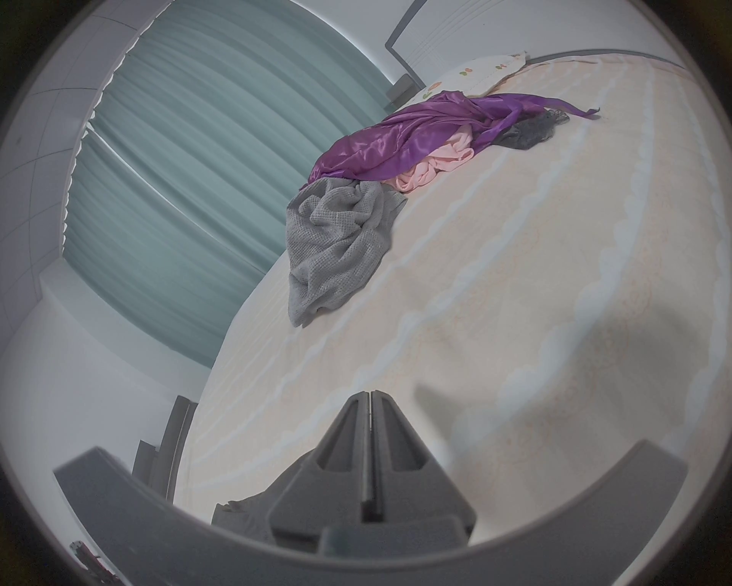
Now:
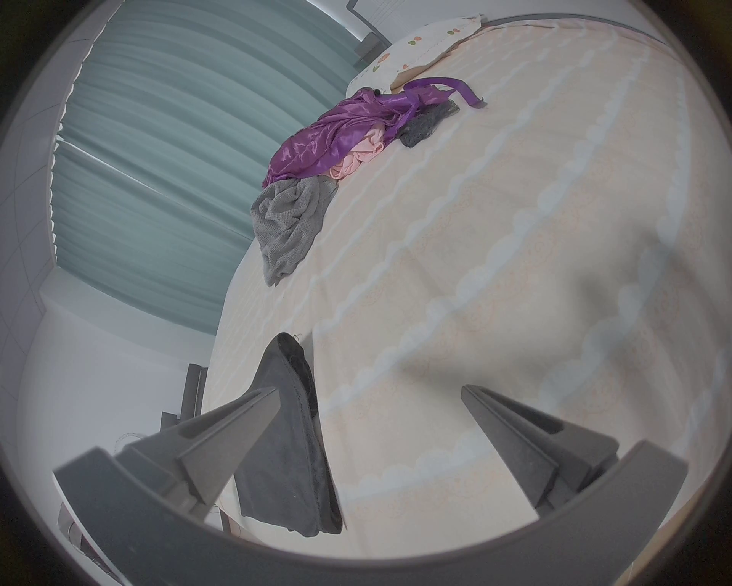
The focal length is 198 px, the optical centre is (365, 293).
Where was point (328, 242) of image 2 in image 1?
[420, 260]
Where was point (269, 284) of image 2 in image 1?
[295, 323]
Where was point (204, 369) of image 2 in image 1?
[192, 404]
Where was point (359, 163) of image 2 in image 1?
[437, 172]
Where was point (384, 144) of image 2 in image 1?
[475, 151]
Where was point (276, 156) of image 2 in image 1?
[328, 154]
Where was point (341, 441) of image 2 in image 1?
out of view
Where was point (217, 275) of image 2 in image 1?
[222, 307]
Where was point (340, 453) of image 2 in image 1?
out of view
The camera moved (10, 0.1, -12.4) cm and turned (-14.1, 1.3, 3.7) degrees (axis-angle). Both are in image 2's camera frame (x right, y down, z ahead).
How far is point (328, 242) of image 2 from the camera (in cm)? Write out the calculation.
Match in image 1: (420, 260)
Lens distortion: small
Without the rotation = (420, 260) rotated by (14.1, -1.3, -3.7) degrees = (415, 203)
Disparity in x = 415 - 328 = 87 px
Pixels from centre = 415 - 365 = 50 px
Depth = (focal length × move right - pixels from centre × move ahead) / disparity = (198 × 10 - 50 × (-12.4)) / 87 = (1980 - (-620)) / 87 = 2600 / 87 = 29.9 cm
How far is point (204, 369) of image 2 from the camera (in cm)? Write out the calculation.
Match in image 1: (192, 404)
Lens distortion: too large to triangulate
Depth by eye ≈ 190.3 cm
